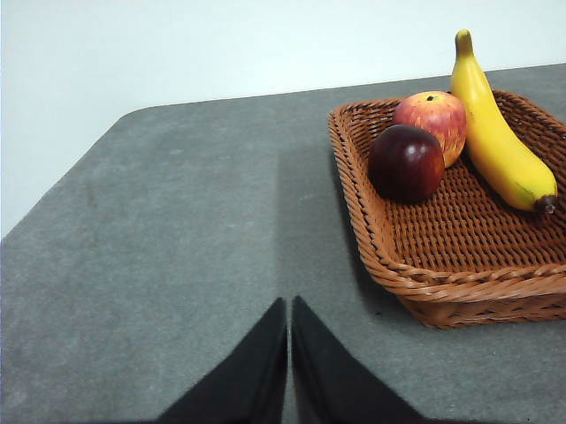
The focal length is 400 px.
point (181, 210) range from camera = 40 cm.
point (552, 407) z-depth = 21 cm.
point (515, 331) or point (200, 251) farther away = Point (200, 251).
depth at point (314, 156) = 48 cm.
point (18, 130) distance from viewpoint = 71 cm.
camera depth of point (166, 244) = 36 cm.
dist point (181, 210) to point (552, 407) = 33 cm.
